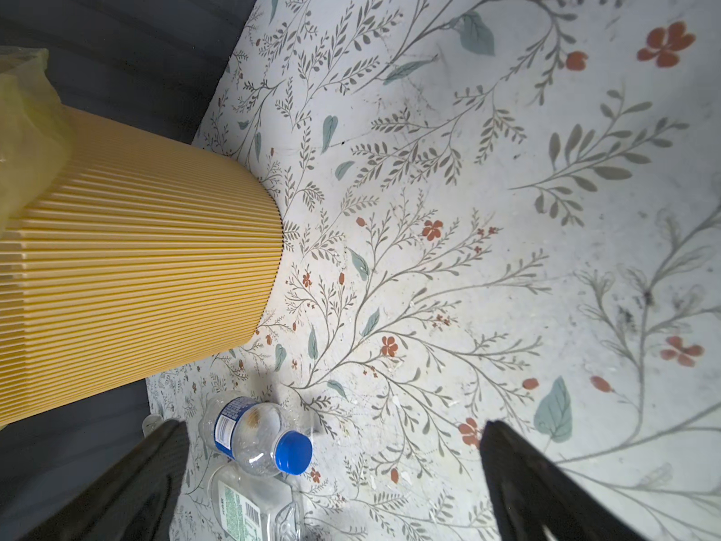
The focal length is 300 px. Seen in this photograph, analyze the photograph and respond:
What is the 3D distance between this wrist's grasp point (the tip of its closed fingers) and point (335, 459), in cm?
22.1

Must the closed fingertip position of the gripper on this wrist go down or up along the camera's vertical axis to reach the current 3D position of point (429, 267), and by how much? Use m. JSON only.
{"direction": "up", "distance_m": 0.051}

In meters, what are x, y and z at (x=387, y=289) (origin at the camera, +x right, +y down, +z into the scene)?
(0.020, 0.014, 0.239)

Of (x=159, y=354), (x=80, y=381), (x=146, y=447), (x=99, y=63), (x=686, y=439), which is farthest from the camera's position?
(x=99, y=63)

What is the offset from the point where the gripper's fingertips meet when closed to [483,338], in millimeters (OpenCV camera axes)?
(85, -9, 101)

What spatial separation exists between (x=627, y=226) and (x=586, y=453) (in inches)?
4.25

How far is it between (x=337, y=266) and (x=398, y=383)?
0.105m

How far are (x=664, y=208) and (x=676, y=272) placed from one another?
2.6 cm

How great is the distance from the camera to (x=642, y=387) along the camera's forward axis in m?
0.153

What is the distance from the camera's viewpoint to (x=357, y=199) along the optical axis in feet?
0.837

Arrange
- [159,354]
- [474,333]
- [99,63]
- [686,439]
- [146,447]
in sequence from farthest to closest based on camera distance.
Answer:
[99,63]
[159,354]
[474,333]
[686,439]
[146,447]

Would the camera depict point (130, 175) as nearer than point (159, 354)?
Yes

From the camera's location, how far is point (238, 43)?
362 mm

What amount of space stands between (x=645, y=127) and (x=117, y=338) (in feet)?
1.134

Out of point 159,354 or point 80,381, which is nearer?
point 80,381

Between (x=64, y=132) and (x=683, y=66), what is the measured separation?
345mm

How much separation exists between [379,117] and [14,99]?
0.740ft

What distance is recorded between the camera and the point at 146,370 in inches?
10.68

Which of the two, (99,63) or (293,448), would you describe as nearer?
(293,448)

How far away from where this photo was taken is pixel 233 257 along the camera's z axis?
0.274 m

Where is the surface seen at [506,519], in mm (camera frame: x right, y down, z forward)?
(39, 63, 87)

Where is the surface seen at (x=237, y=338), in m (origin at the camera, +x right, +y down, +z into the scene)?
(-0.145, 0.074, 0.344)

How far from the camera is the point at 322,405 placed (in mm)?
291

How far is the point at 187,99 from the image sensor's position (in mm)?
434

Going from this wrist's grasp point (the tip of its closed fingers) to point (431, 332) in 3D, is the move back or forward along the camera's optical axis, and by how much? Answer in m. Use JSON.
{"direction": "forward", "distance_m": 0.123}

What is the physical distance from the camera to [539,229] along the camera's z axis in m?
0.174

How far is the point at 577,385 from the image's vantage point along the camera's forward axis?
16.8cm
